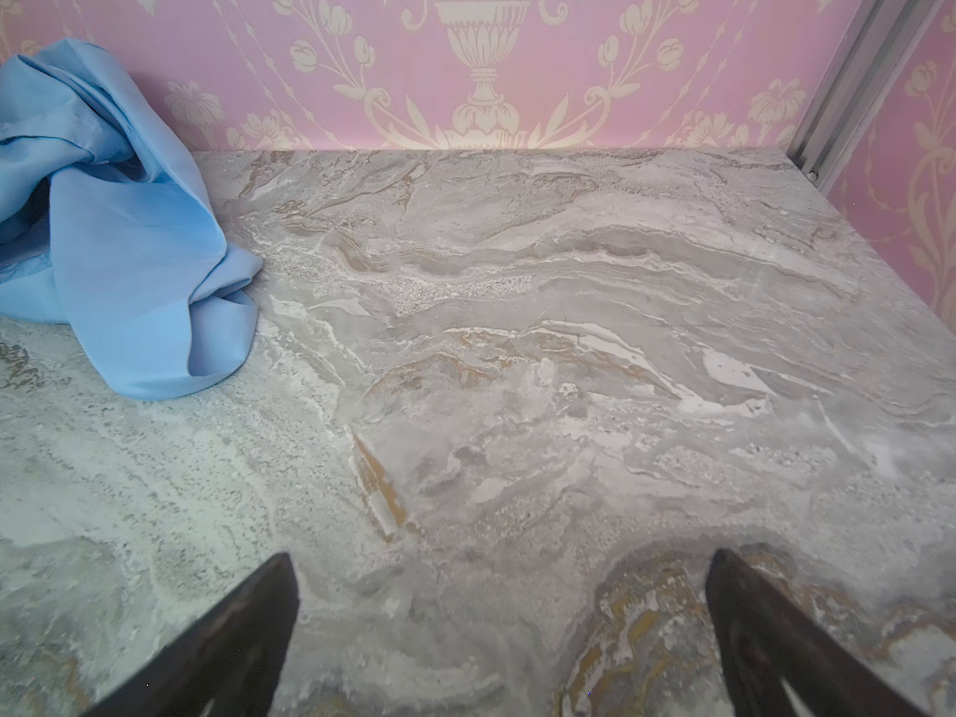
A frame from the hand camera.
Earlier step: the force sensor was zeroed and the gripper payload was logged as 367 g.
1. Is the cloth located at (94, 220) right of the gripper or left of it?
Left, I think.
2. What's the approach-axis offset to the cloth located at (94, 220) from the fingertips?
201 mm forward.
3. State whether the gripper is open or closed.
Open
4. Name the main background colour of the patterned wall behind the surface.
Pink
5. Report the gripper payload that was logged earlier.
367 g
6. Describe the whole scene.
A crumpled light blue cloth lies at the left of a grey, marble-patterned surface with white and brown veining. Behind it is a pink wall with a cream floral and urn pattern, and a grey metallic strip runs up the corner at the right. Two dark, blurry gripper fingers show at the bottom of the view.
